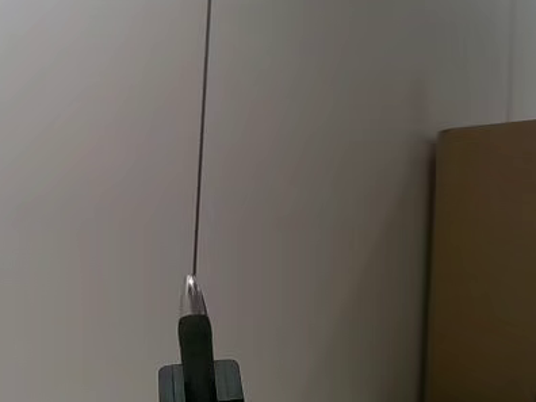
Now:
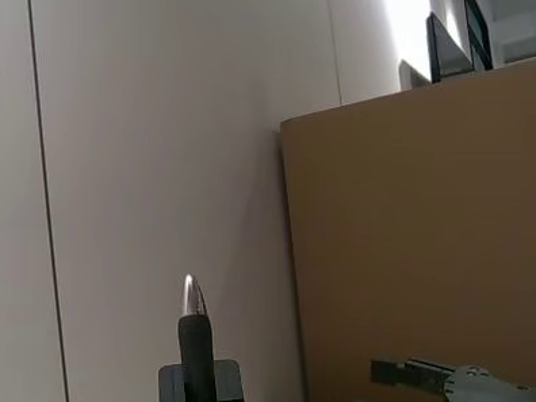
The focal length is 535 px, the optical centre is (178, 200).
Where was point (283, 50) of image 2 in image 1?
[454, 56]
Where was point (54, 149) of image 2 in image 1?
[212, 131]
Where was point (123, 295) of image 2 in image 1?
[254, 283]
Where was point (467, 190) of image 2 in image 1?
out of view
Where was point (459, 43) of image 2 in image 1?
out of view
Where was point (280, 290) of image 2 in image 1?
[410, 308]
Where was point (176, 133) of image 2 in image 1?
[330, 130]
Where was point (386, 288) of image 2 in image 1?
[534, 330]
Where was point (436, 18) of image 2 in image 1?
out of view
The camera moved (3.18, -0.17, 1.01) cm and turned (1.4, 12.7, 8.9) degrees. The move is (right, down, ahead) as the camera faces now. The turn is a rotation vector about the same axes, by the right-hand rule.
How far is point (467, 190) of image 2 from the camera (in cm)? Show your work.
Match in image 1: out of view, so can't triangulate
Estimated depth ≈ 84.8 cm
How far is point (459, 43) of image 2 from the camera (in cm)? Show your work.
Match in image 1: out of view, so can't triangulate
Estimated depth ≈ 276.2 cm
